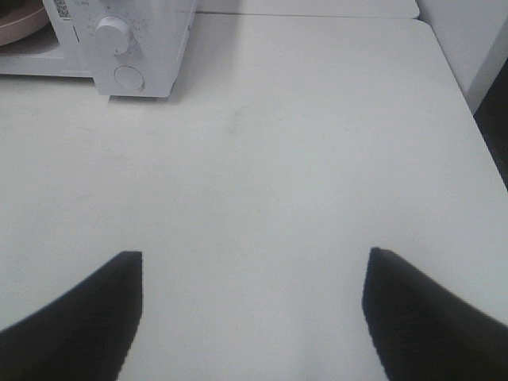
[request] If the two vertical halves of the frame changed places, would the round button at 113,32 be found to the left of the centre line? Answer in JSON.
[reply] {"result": "no"}
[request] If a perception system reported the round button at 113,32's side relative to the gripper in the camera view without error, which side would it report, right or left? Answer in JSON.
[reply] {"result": "left"}
